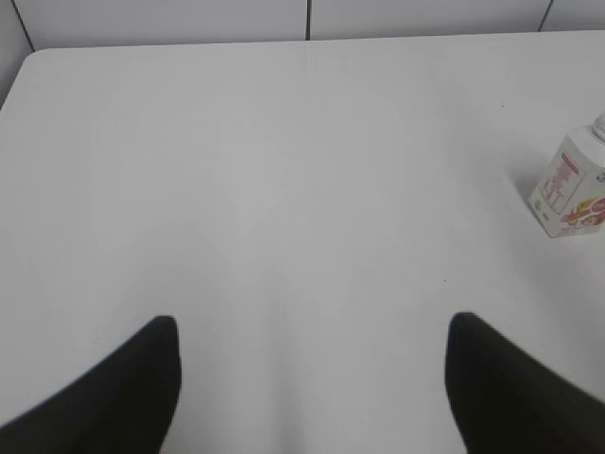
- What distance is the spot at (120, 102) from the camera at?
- About 58.8 centimetres.
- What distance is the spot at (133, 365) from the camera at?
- About 9.3 centimetres.
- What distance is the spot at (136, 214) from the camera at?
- About 46.1 centimetres.
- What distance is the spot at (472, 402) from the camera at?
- About 10.4 centimetres.
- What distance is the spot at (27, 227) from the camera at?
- About 44.8 centimetres.
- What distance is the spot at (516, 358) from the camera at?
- About 9.3 centimetres.
